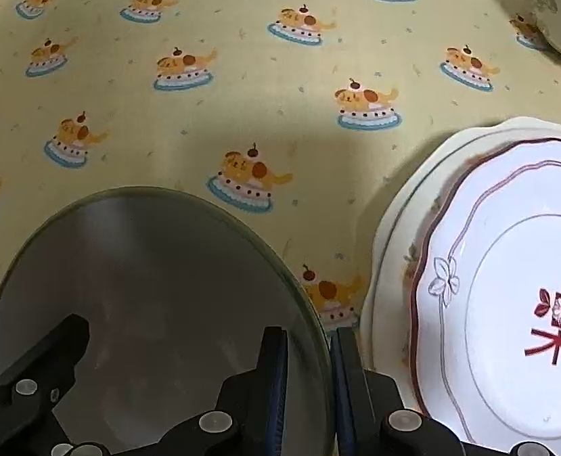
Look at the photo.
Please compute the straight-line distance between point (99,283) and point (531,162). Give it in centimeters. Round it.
19 cm
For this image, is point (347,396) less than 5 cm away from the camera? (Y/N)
N
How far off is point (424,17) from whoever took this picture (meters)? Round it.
0.26 m
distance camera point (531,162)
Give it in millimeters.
168 mm
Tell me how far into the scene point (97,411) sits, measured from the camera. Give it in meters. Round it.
0.15 m
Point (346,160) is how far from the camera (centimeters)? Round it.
22 cm
